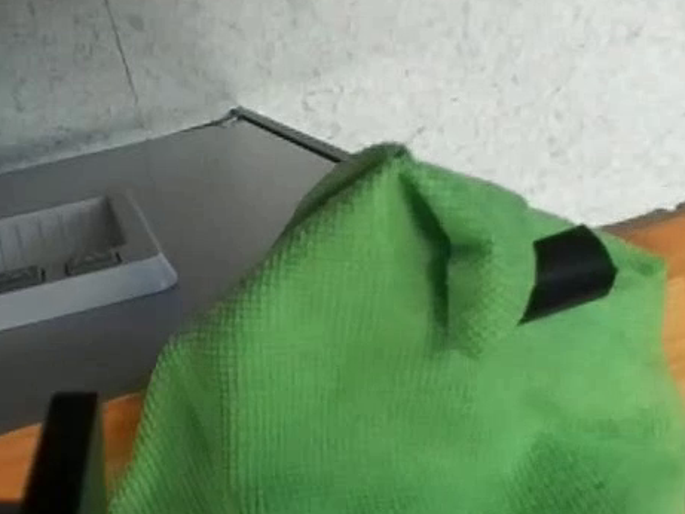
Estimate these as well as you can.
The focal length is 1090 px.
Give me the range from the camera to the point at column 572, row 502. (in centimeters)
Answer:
Roughly 27.1cm from the viewpoint.
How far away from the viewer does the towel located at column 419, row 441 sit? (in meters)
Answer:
The camera is 0.267m from the towel located at column 419, row 441.
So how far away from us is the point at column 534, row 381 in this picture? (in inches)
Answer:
Estimated at 10.8in.
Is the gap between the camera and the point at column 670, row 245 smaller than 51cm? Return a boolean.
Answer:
True
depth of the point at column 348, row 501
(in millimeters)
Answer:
I'd estimate 263mm.
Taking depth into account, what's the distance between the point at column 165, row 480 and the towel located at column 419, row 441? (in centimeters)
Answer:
That's roughly 6.5cm.
